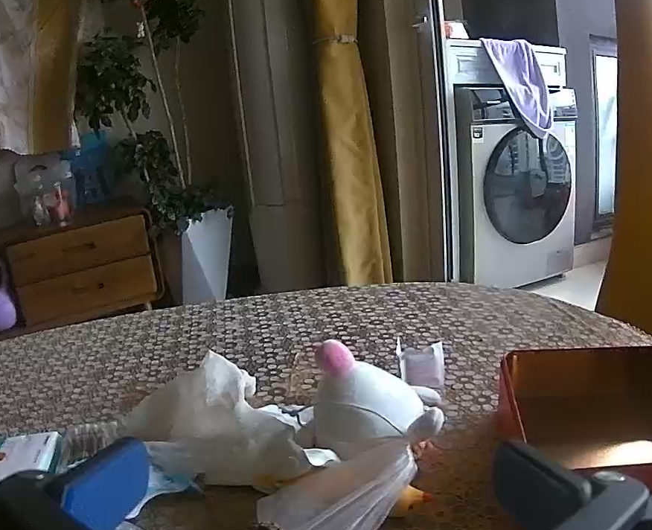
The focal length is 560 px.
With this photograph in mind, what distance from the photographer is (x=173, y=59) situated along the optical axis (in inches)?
71.74

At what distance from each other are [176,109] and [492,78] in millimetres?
1116

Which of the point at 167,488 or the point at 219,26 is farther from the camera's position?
the point at 219,26

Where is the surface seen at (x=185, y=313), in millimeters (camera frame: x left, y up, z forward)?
(207, -70, 799)

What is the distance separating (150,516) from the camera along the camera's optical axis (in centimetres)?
38.6

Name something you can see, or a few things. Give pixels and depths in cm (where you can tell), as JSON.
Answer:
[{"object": "clear bag", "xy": [336, 513]}, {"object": "red square tin", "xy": [619, 409], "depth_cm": 45.1}]

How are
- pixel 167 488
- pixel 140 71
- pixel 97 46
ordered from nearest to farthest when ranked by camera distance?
pixel 167 488
pixel 97 46
pixel 140 71

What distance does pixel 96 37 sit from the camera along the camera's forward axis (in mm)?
1671

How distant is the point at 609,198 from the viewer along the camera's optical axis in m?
2.33

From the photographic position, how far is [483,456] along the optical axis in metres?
0.42

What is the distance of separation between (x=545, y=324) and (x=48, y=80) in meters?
1.78

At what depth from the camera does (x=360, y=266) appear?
6.034 ft

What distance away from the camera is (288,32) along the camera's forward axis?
172.5 centimetres

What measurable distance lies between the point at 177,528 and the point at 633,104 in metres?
0.89

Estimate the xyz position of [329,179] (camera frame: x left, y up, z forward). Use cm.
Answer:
(-1.1, 27.7, 177.0)

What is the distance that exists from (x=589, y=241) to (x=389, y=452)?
2263mm

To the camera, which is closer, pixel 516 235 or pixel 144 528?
pixel 144 528

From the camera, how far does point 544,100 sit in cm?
187.9
